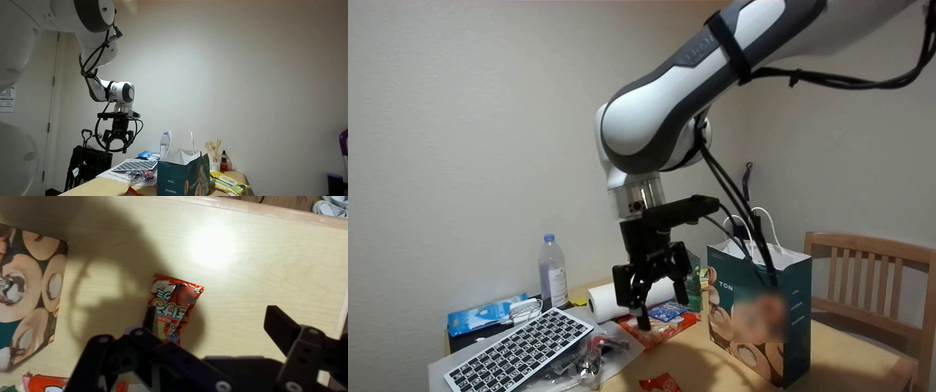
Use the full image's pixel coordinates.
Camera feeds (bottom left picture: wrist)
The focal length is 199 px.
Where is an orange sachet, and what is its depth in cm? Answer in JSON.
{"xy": [171, 310], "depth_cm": 40.2}
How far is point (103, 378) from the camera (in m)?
0.085
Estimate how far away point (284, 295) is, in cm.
40.0
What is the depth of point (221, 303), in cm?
40.7
